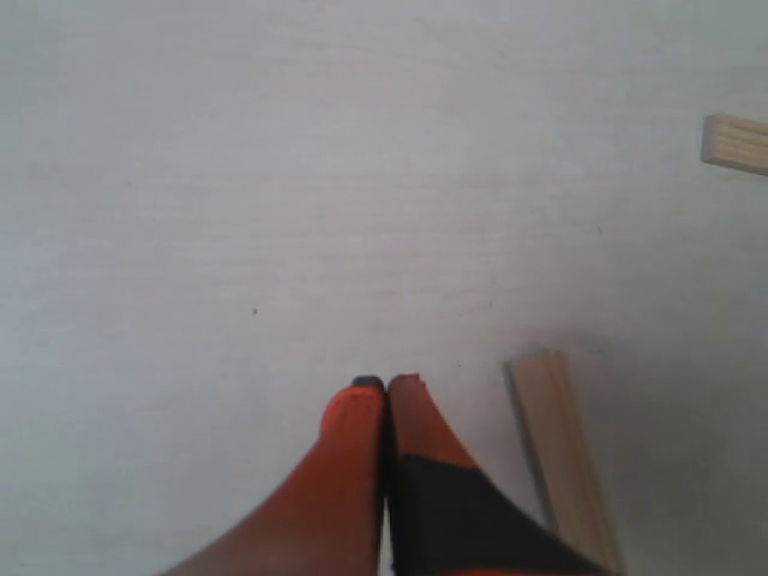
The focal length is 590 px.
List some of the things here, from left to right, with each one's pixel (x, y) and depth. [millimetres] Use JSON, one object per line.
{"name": "wooden block", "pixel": [547, 409], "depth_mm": 212}
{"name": "wooden block", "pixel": [729, 141], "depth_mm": 240}

